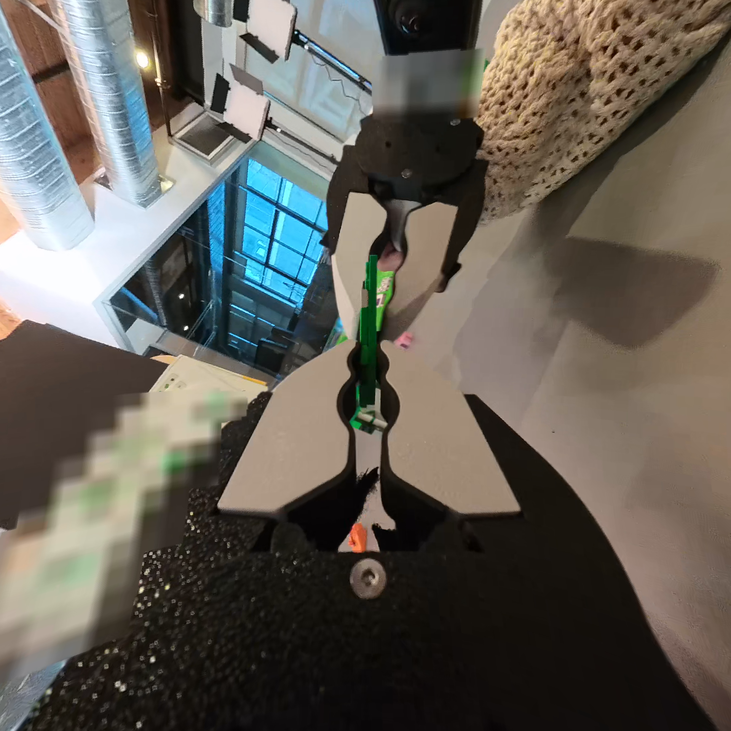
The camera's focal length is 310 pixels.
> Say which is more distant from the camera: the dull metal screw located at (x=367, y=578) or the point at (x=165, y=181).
the point at (x=165, y=181)
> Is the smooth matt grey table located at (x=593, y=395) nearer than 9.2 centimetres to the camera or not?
no
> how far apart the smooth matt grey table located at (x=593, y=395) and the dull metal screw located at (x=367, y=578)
roughly 15.5 centimetres
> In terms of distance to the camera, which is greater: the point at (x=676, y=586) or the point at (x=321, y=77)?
the point at (x=321, y=77)
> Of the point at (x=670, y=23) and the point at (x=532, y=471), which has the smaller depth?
the point at (x=532, y=471)
